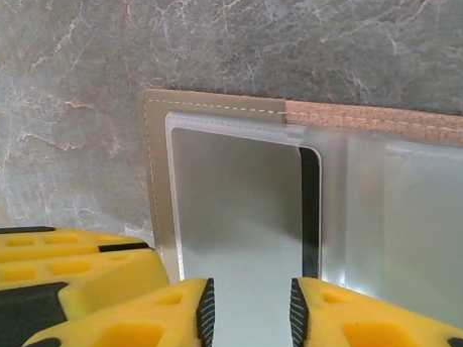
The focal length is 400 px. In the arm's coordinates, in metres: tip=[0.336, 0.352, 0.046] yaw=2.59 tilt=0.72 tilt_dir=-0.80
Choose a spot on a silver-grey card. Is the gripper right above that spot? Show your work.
Silver-grey card: pixel (237, 211)
Spot straight below the gripper: (310, 251)
Gap right in the picture: about -0.026 m
Gap up in the picture: about 0.005 m
Picture right, in the arm's axes = (cos(yaw), sin(yaw)) = (cos(2.59), sin(2.59)) = (-0.852, 0.524)
Picture up, in the arm's axes = (-sin(yaw), cos(yaw)) = (-0.524, -0.852)
Move = gap right * picture right + gap up * picture up = -0.026 * (-0.852, 0.524) + 0.005 * (-0.524, -0.852) = (0.020, -0.018) m
Goal = tip + move = (0.336, 0.352) + (0.020, -0.018) = (0.356, 0.334) m
Distance to move = sqrt(0.020^2 + (-0.018)^2) = 0.027 m
Lined up (within 0.02 m)? 0.027 >= 0.02, so no
